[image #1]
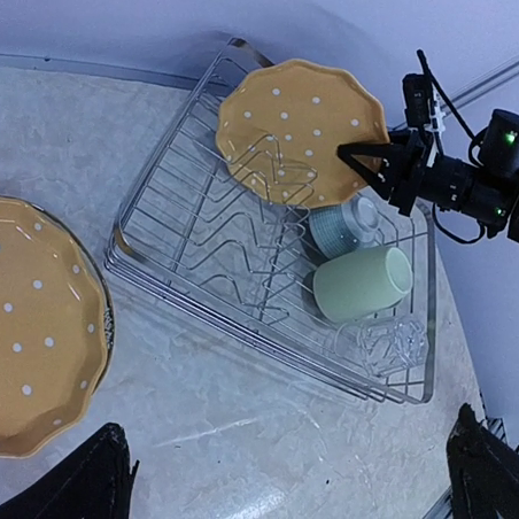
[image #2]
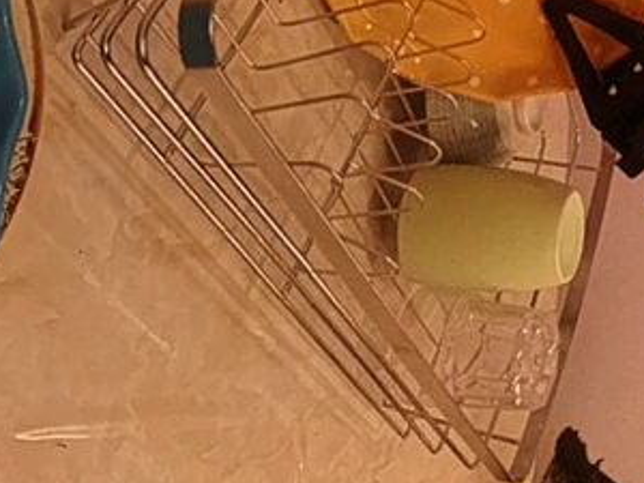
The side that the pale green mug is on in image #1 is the right.
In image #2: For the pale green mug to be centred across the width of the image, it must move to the left.
